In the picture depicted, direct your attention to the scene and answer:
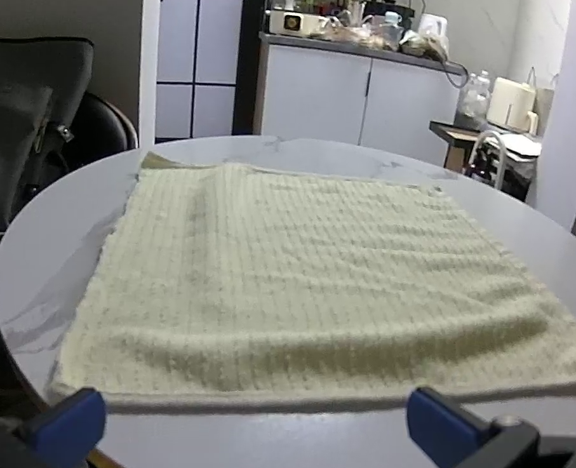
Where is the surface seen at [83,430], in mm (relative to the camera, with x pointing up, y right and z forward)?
(-51, -54, 108)

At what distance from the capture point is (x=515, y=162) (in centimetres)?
135.5

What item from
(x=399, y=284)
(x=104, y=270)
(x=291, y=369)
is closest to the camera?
(x=291, y=369)

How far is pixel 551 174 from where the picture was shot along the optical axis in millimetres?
1262

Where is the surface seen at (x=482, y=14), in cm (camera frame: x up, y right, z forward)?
(136.0, 119.5, 248.1)

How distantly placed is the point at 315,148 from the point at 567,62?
105.0 cm

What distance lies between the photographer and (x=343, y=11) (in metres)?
2.228

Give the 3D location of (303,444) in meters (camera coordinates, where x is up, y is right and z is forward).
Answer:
(-0.089, 0.008, 0.186)

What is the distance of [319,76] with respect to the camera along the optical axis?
2.105m

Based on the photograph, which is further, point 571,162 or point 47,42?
point 571,162

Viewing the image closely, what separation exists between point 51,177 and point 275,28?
65.96 inches

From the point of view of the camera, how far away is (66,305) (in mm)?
252

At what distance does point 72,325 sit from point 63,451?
15.4 centimetres

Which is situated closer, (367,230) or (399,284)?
(399,284)

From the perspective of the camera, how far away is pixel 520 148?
55.00 inches

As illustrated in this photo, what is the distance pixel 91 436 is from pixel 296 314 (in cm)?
16.8

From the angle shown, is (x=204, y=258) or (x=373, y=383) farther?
(x=204, y=258)

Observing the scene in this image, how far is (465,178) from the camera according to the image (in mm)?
601

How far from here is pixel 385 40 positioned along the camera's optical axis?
7.063 feet

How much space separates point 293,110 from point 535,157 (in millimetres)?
1171

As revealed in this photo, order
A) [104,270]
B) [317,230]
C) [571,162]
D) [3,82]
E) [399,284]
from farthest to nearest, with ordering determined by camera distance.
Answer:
[571,162] > [3,82] > [317,230] > [399,284] > [104,270]

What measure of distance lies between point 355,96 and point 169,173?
6.095 ft

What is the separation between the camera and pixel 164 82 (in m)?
2.546
